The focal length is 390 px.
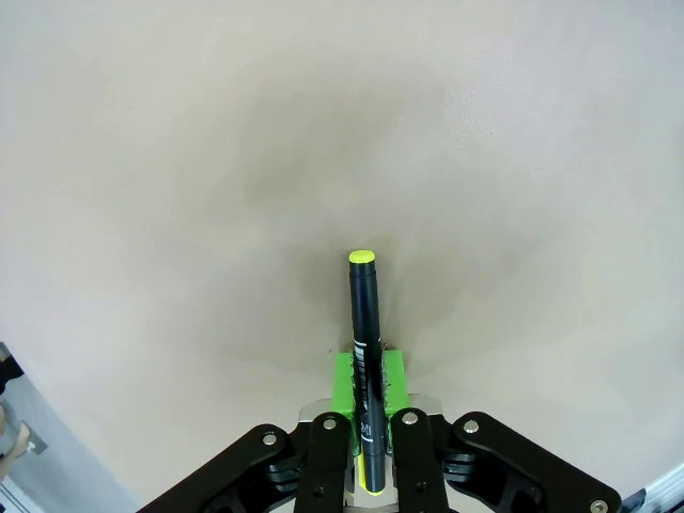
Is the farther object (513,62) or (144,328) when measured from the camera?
(144,328)

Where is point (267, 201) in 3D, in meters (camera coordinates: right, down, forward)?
(-0.026, -0.022, 0.139)

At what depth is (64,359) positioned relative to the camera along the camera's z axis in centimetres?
17.8

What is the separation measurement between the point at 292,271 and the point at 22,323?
0.18 meters

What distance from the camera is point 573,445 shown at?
17.1 centimetres

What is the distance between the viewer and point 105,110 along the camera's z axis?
13.0 cm

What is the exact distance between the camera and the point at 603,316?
5.67 inches

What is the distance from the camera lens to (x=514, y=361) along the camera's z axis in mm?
155

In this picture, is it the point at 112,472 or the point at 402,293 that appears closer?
the point at 402,293

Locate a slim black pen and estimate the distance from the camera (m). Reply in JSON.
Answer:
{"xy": [363, 322], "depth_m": 0.140}

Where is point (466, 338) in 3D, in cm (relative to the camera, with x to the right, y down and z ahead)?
(5.2, 3.2, 15.2)

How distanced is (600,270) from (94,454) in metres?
0.32

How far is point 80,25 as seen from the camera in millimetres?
116

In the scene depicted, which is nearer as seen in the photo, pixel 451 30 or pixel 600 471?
pixel 451 30

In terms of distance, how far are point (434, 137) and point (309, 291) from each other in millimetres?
74

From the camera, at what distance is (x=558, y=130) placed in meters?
0.12

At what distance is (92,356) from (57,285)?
0.04 m

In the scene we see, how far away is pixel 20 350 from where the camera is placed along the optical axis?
0.18 metres
